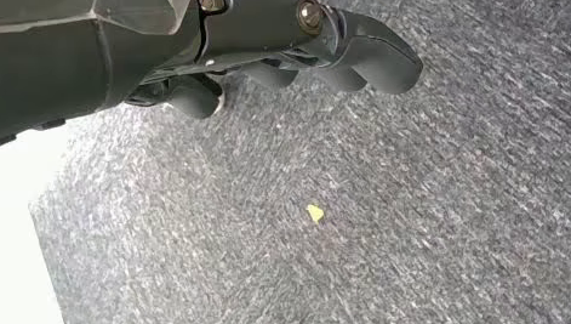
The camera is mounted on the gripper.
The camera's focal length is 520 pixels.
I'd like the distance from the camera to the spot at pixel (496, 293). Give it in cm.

About 60.9 cm

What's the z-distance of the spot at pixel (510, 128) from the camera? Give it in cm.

About 62.0 cm

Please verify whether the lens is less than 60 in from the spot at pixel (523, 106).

Yes

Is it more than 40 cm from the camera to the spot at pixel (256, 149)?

Yes

